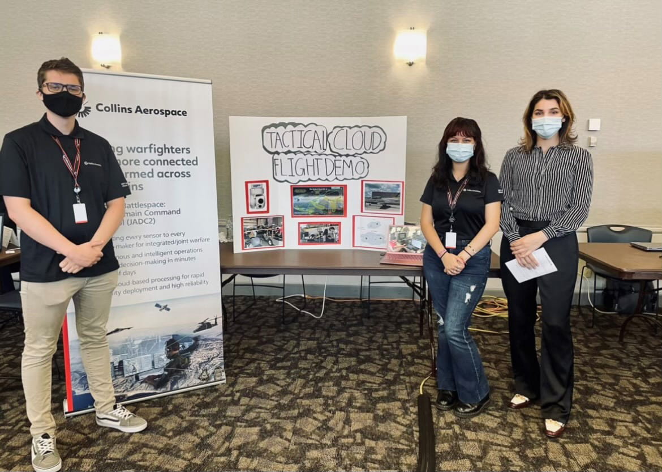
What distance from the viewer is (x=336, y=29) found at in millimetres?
3969

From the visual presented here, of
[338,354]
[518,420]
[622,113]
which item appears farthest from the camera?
[622,113]

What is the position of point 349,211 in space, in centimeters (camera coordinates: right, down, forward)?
(15, -19, 325)

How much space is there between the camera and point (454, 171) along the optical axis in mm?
2242

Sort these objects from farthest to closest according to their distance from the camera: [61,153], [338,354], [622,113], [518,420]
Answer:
[622,113], [338,354], [518,420], [61,153]

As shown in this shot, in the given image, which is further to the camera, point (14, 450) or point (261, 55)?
point (261, 55)

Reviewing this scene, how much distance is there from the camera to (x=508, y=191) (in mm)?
2240

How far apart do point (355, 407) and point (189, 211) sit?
1.49 metres

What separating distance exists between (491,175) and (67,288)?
2.11 m

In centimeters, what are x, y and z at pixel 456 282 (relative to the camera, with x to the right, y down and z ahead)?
(66, 24, 220)

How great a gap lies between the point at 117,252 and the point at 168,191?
0.43m

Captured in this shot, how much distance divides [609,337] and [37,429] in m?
3.88

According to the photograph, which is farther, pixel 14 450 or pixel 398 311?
pixel 398 311

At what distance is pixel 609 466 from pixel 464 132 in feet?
5.57

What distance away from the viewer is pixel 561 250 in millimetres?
2059

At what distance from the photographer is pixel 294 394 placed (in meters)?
2.56

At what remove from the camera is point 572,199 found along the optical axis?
2.05 meters

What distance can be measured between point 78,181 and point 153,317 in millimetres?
944

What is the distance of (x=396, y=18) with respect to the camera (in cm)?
392

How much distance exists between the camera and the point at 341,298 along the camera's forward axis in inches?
173

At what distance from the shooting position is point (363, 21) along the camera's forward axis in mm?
3943

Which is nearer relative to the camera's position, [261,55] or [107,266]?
[107,266]

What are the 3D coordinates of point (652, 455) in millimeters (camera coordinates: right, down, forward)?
(1525, 1038, 1995)
